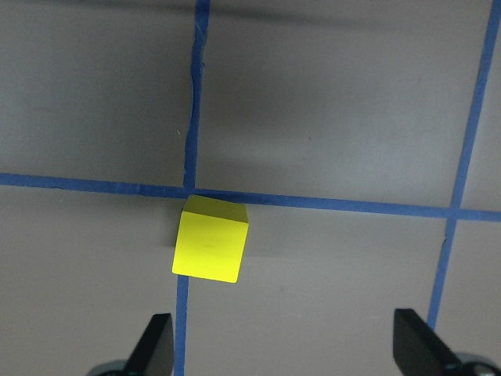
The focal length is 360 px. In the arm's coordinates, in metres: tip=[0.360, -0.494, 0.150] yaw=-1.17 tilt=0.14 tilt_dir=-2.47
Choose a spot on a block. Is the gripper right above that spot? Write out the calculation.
Block: at (209, 249)
Going straight down, the gripper lands at: (260, 214)
Gap right in the image ~ -0.040 m
Gap up in the image ~ -0.009 m
Image right, in the arm's axes = (cos(yaw), sin(yaw)) = (cos(-1.17), sin(-1.17)) = (0.390, -0.921)
Image up, in the arm's axes = (-sin(yaw), cos(yaw)) = (0.921, 0.390)
Move = gap right * image right + gap up * image up = -0.040 * (0.390, -0.921) + (-0.009) * (0.921, 0.390) = (-0.024, 0.033) m
Target = tip + move = (0.360, -0.494) + (-0.024, 0.033) = (0.336, -0.461) m
Length of the move = sqrt((-0.024)**2 + 0.033**2) = 0.041 m
Lined up (within 0.02 m)? 0.041 >= 0.02, so no
